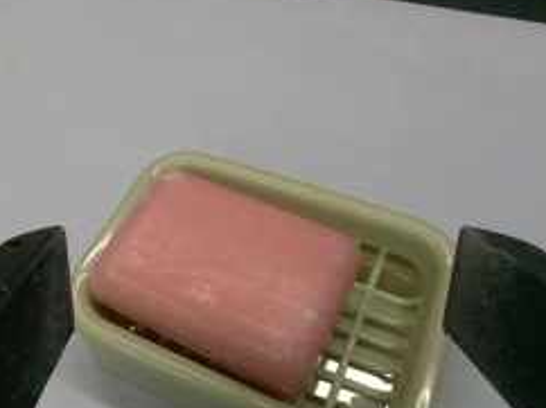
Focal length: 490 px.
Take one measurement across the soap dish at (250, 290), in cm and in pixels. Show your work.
True span ≈ 12.0 cm
Opposite edges: (106, 224), (439, 377)
Apparent span = sqrt((439 - 106)^2 + (377 - 224)^2) = 366 px
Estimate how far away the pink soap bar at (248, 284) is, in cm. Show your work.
True span ≈ 7.5 cm
Opposite edges: (124, 222), (332, 326)
Apparent span = sqrt((332 - 124)^2 + (326 - 222)^2) = 233 px
Distance = focal length * true span / apparent span = 490 * 7.5 / 233 = 15.8 cm
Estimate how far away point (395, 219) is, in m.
0.171
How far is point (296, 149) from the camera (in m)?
0.235
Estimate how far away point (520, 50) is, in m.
0.261
